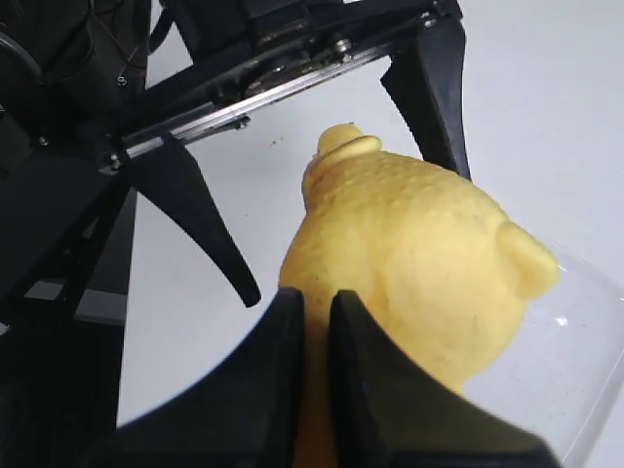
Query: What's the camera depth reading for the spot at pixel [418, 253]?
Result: It's roughly 134 mm from the lens.
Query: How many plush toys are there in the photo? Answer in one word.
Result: One
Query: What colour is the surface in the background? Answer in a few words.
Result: White or pale grey
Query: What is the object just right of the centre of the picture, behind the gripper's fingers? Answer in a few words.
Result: A yellow soft toy
